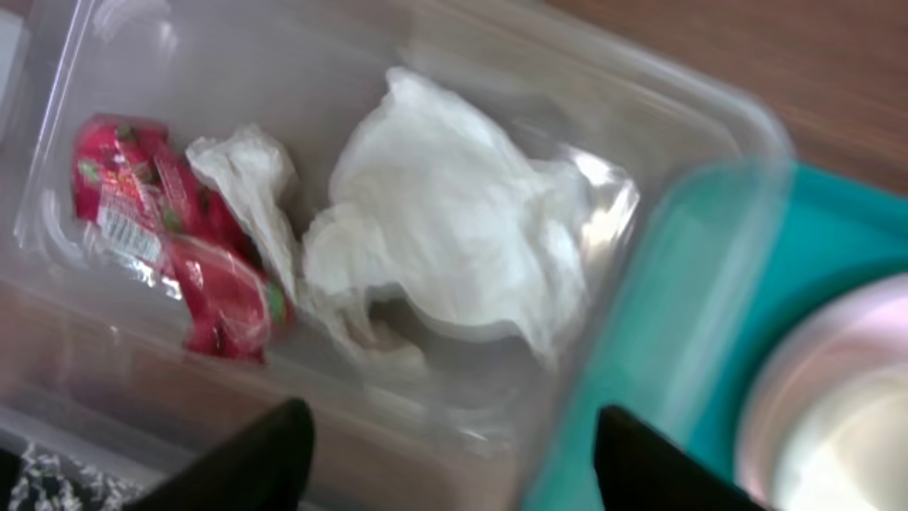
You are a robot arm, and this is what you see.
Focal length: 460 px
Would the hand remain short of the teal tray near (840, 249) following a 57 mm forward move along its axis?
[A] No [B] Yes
[B]

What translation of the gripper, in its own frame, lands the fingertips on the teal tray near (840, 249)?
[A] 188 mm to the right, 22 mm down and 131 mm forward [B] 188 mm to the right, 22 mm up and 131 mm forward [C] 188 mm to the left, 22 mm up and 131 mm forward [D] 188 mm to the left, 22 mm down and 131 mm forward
[A]

